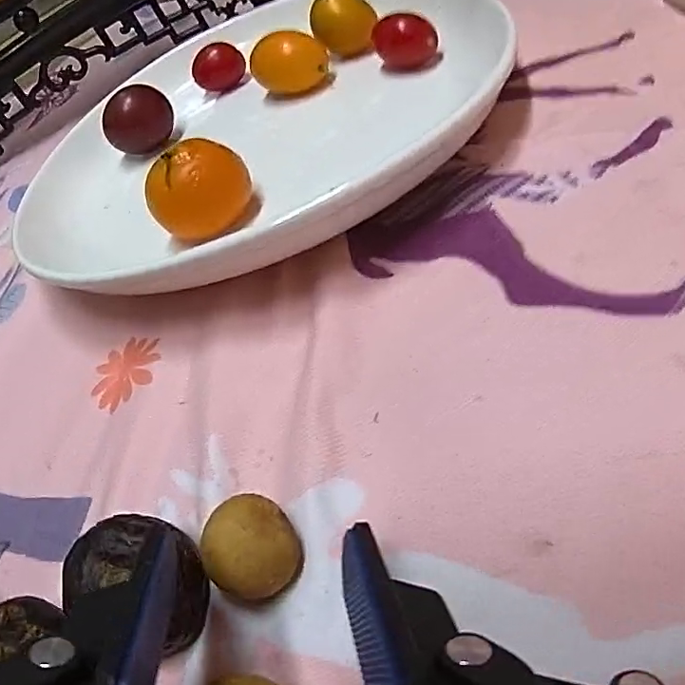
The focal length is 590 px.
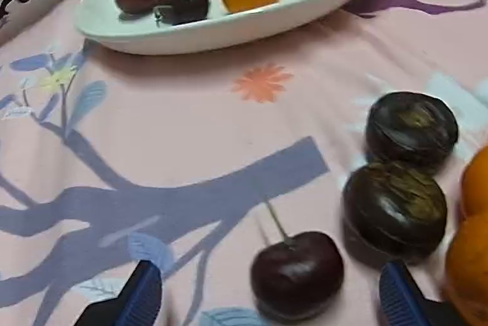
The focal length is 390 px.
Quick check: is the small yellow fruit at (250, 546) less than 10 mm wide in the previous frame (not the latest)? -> No.
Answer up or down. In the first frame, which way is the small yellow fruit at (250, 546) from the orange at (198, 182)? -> Down.
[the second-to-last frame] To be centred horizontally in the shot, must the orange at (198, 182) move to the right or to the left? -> Right.
